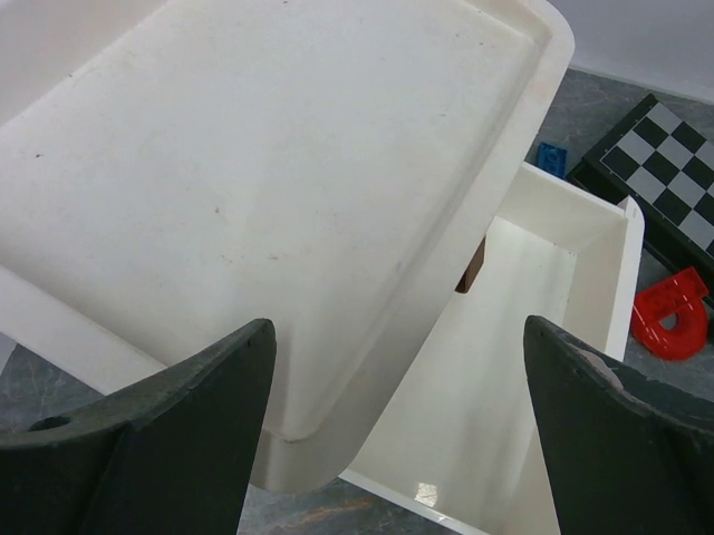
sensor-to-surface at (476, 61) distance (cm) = 24.4
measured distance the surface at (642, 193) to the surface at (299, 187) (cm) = 43.3
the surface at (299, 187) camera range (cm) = 20.1
